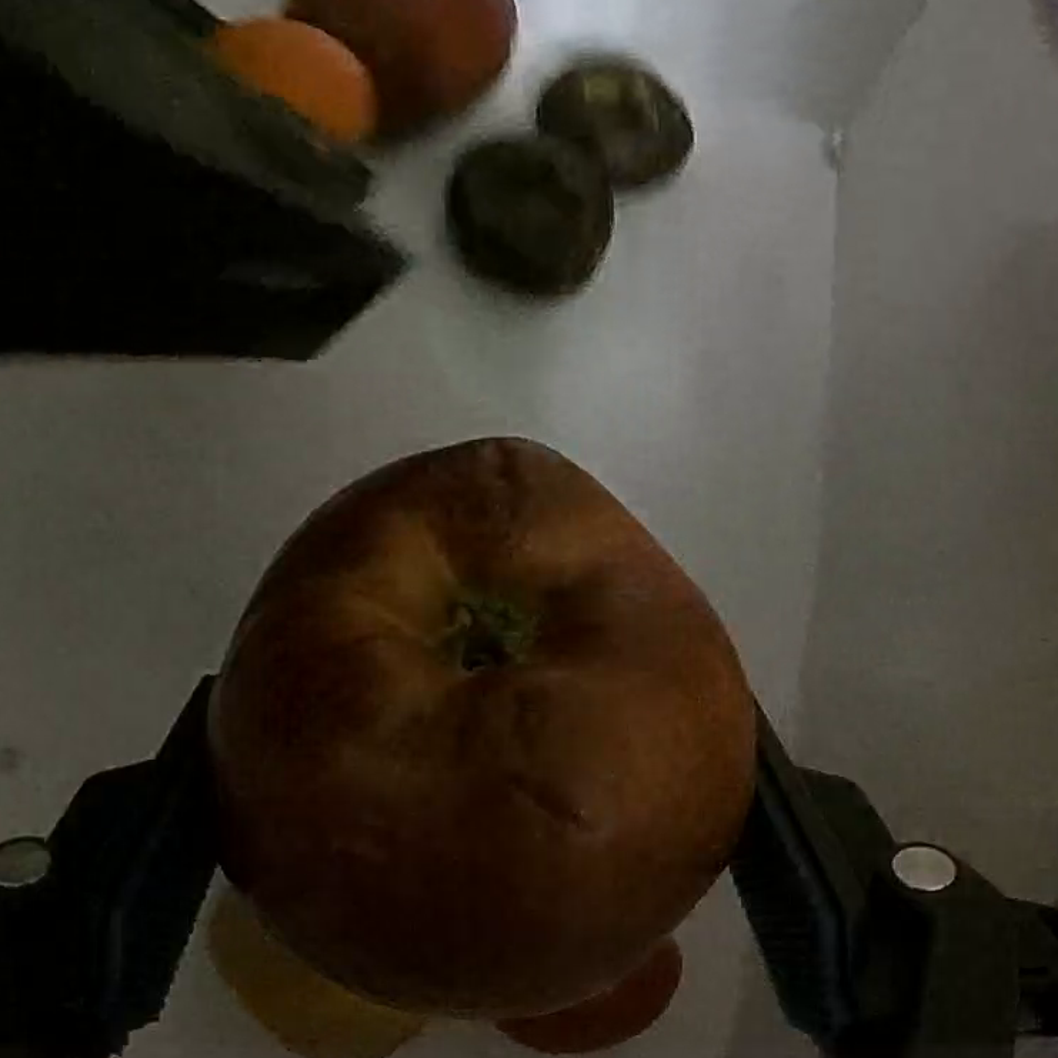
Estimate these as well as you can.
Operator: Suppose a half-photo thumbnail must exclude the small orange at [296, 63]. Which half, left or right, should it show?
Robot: right
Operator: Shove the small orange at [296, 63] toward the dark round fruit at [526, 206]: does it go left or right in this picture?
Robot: right
